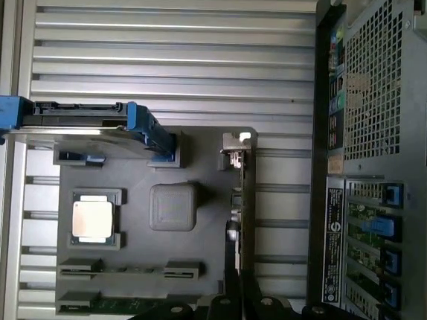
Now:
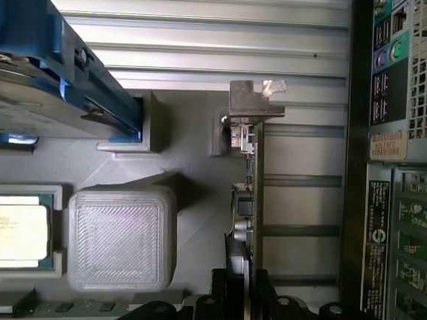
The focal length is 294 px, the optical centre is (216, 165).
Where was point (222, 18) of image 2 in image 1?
[227, 77]
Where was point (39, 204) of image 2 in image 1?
[107, 201]
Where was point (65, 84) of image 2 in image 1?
[147, 138]
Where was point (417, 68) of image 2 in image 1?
[350, 114]
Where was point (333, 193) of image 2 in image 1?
[305, 197]
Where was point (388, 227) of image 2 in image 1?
[342, 220]
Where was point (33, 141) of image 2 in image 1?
[102, 160]
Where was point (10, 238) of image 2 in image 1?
[88, 223]
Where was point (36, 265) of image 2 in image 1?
[104, 241]
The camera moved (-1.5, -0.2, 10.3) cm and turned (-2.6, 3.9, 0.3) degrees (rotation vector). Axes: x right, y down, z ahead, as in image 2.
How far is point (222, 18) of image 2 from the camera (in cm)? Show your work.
Match in image 1: (227, 77)
Lens distortion: small
Without the rotation = (227, 77) rotated by (2.6, -3.9, -0.3) degrees = (206, 62)
Disparity in y = 62 - 18 = 44 px
Pixels from centre = 62 - 165 = -103 px
Depth = (focal length * move down - pixels from centre * move ahead) / disparity = (294 * (-0.2) - (-103) * 10.3) / 44 = (-58.8 - (-1060.9)) / 44 = 1002.1 / 44 = 22.8 cm
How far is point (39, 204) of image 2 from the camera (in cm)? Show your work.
Match in image 1: (107, 201)
Lens distortion: small
Without the rotation = (107, 201) rotated by (2.6, -3.9, -0.3) degrees = (84, 189)
Disparity in x = 84 - 39 = 45 px
Pixels from centre = 84 - 216 = -132 px
Depth = (focal length * move right - pixels from centre * move ahead) / disparity = (294 * (-1.5) - (-132) * 10.3) / 45 = (-441 - (-1359.6)) / 45 = 918.6 / 45 = 20.4 cm
